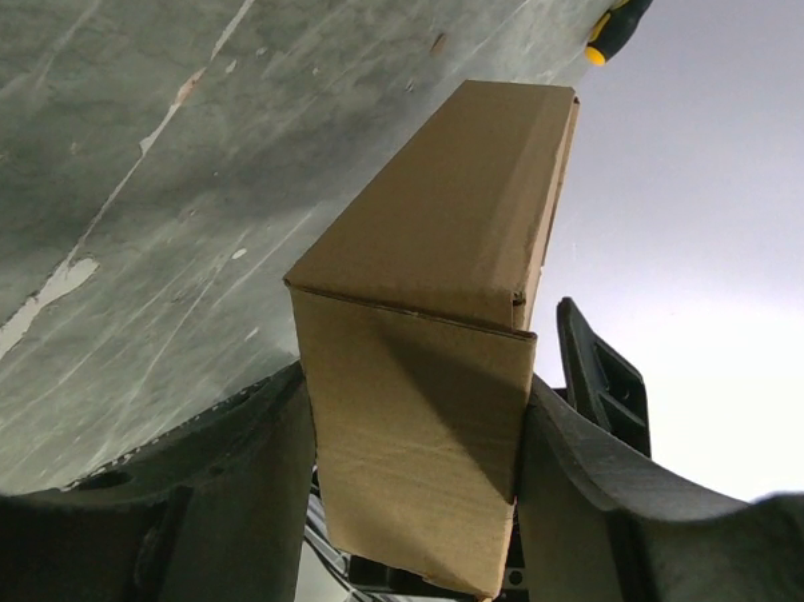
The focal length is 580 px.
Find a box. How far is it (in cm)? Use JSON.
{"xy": [413, 280], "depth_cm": 11.5}
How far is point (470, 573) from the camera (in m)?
0.153
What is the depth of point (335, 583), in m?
0.875
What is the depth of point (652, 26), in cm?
70.2
